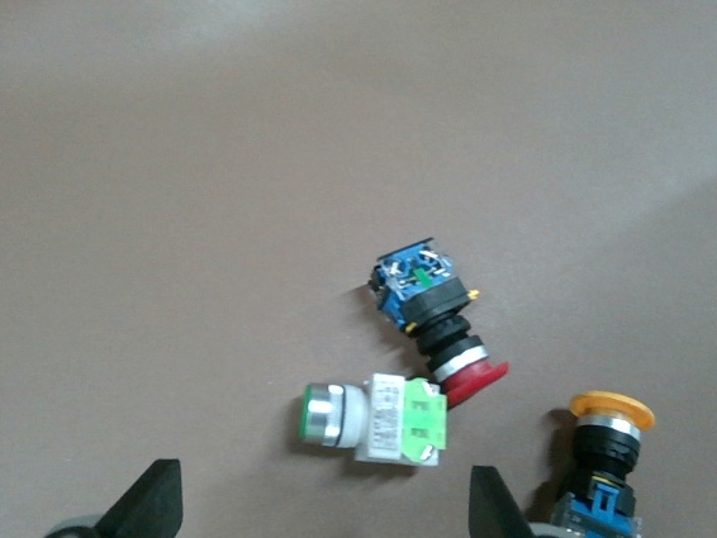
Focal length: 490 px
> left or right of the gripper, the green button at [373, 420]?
Right.
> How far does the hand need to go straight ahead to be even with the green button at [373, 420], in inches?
1.8 inches.
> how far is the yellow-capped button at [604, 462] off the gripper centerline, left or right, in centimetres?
Right 12.2 centimetres.
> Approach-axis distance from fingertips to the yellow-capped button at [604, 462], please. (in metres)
0.055 metres.
